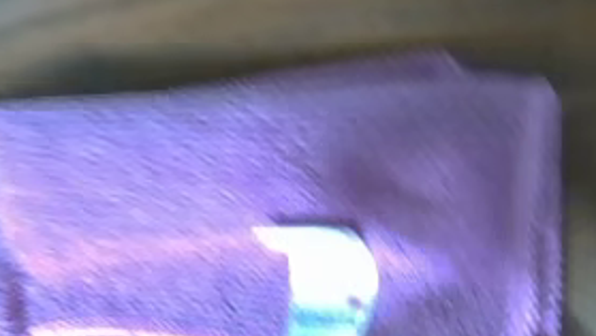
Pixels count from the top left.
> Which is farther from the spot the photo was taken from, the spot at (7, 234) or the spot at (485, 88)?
the spot at (7, 234)
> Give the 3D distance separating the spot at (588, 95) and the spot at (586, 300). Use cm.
about 4.4cm
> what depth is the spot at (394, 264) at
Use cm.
about 15.0cm
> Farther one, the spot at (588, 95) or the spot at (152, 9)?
the spot at (152, 9)
